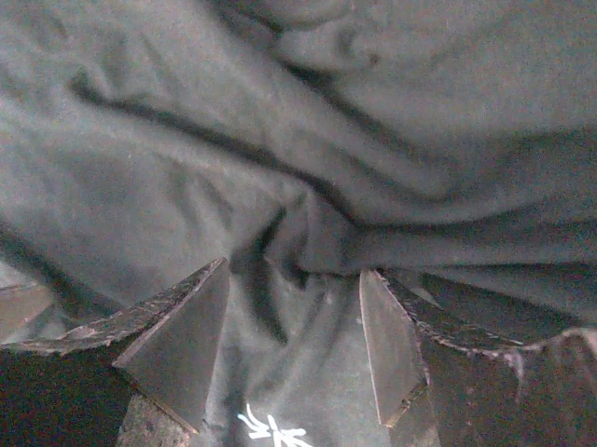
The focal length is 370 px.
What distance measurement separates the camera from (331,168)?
0.129 m

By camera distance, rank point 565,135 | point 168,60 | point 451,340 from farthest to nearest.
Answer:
point 168,60, point 565,135, point 451,340

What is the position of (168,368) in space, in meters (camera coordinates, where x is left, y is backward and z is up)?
(0.032, -0.085, -0.034)

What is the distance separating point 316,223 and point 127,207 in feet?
0.327

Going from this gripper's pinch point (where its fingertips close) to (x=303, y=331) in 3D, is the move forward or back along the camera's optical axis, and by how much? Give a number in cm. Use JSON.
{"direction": "forward", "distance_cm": 2.3}

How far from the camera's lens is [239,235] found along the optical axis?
158mm

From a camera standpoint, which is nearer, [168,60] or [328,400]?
[168,60]

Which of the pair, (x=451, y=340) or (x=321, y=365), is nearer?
(x=451, y=340)

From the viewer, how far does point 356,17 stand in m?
0.106

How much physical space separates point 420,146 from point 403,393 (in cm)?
7.4

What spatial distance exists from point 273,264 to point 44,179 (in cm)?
13.5

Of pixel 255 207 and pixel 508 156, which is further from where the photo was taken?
pixel 255 207

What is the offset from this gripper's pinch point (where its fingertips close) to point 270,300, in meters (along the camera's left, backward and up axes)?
(0.011, -0.023, -0.019)

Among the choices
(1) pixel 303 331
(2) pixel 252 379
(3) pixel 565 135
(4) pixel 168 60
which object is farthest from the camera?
(2) pixel 252 379

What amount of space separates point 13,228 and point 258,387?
17.6 cm

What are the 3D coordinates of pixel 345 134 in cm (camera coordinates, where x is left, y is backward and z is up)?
(-1.3, -12.2, 2.9)

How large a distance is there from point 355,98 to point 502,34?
0.141 feet

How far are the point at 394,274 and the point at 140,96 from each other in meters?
0.125

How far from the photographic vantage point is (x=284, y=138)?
13.1cm

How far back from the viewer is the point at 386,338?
3.81 inches

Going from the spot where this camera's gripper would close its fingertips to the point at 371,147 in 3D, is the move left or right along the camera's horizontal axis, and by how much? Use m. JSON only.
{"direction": "right", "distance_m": 0.027}

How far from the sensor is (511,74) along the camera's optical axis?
100mm

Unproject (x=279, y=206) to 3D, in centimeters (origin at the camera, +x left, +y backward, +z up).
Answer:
(1.1, -14.6, 0.6)

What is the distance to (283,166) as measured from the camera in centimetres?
13.7

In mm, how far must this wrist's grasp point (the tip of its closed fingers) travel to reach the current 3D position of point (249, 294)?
35

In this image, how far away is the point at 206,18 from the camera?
0.120m

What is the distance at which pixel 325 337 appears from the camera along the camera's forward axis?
0.169m
